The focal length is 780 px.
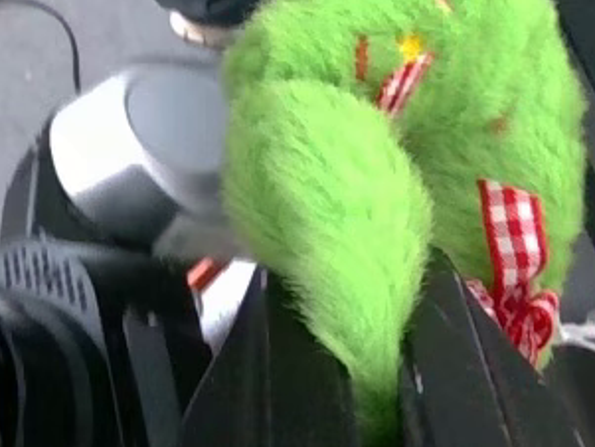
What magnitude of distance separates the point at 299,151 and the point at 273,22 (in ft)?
0.072

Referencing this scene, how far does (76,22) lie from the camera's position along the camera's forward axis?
106.5 cm

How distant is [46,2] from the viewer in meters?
1.085

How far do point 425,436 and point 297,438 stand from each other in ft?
0.035

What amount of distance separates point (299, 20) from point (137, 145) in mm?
221

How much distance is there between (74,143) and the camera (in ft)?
1.028

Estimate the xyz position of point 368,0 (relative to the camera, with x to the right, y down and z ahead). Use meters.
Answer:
(0.008, -0.026, 0.091)

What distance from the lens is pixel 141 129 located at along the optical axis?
30.3 cm

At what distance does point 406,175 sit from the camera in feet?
0.254

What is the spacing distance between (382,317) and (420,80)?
0.036 metres

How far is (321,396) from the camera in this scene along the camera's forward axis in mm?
67

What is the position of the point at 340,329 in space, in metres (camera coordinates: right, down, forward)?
(0.004, 0.010, 0.071)

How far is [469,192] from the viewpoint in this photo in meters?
0.105

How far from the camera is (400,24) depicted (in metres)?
0.092

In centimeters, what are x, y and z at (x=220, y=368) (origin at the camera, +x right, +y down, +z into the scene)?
(-0.7, 1.3, 7.1)

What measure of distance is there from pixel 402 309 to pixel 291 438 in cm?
1.6

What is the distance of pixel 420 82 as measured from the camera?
3.74 inches
